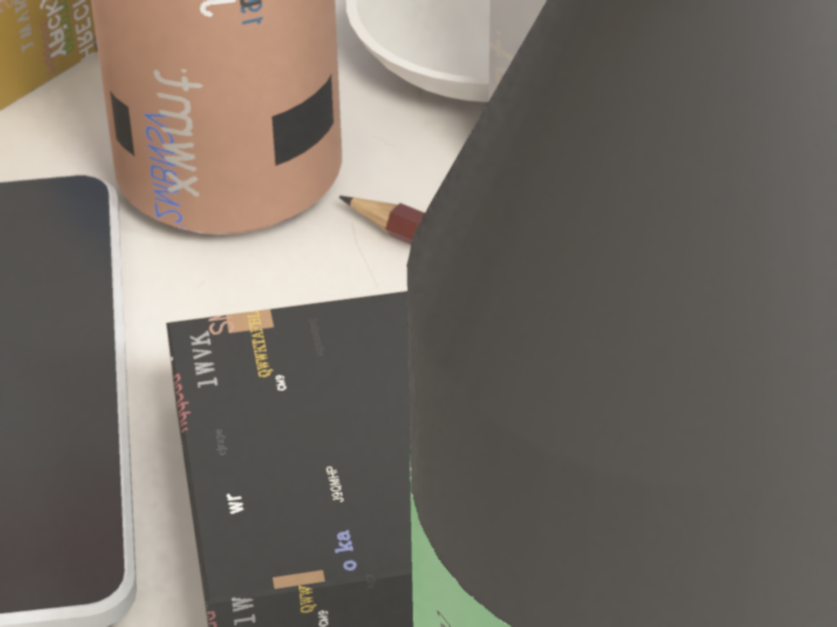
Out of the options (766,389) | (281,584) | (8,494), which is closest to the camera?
(766,389)

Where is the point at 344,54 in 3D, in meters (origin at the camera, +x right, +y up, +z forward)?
(-0.022, 0.077, 0.639)

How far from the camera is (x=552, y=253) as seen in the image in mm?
250

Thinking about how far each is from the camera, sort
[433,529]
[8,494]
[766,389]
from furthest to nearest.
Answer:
[8,494], [433,529], [766,389]

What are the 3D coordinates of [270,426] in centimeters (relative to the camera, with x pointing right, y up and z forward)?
(-3.3, -2.5, 48.2)

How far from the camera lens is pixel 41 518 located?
490mm

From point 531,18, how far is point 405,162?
7.8cm

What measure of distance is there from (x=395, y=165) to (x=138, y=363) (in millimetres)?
102

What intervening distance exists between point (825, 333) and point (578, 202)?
0.105 ft

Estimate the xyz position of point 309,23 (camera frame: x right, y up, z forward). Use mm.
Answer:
(-28, 73, 540)

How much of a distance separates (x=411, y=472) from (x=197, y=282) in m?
0.273

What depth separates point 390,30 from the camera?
2.079ft

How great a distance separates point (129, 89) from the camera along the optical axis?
547 millimetres

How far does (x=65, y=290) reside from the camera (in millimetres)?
548

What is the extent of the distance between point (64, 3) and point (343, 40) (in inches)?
3.28

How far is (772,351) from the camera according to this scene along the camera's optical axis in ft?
0.806

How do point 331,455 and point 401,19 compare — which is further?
point 401,19

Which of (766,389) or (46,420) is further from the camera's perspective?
(46,420)

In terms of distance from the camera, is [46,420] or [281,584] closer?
[281,584]

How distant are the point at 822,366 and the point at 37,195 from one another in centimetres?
36.4

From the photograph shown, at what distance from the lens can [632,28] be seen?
238 millimetres

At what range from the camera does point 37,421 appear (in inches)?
20.20

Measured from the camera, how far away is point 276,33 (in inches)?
20.97
